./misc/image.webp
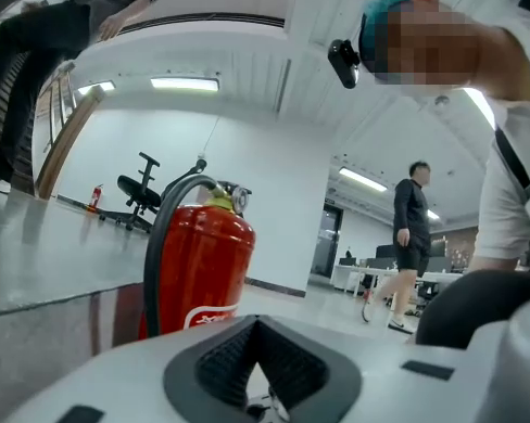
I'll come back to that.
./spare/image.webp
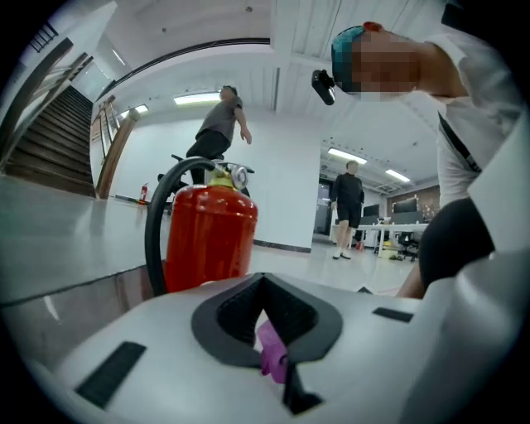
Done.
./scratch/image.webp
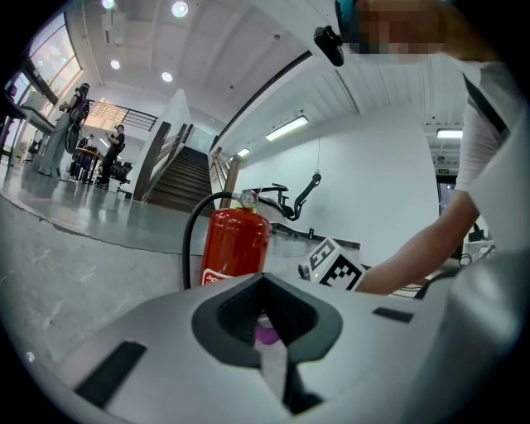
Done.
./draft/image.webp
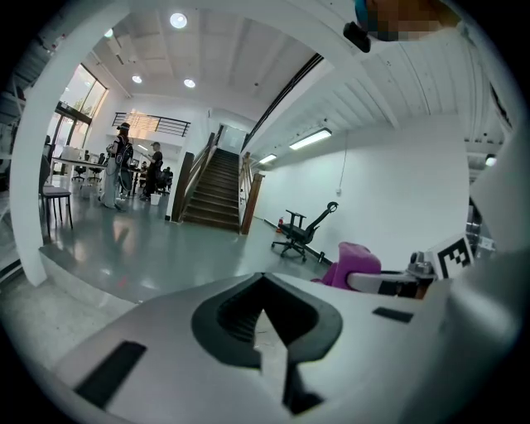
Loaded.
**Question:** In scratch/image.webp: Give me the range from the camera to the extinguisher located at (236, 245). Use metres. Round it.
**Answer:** Around 0.2m

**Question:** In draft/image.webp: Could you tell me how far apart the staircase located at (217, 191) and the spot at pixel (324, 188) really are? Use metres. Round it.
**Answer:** Around 2.5m

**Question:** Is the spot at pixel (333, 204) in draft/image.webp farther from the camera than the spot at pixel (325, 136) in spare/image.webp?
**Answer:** No

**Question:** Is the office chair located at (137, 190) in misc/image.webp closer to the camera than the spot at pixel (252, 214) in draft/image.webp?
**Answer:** Yes

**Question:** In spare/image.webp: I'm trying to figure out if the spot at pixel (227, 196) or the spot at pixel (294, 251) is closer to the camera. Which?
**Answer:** The spot at pixel (227, 196)

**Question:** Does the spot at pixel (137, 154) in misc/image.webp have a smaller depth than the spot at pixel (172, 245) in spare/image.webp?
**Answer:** No

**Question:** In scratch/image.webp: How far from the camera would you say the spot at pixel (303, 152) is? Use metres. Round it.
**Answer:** Around 2.6m

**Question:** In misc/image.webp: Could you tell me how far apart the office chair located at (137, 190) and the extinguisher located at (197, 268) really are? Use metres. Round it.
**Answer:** Around 1.7m

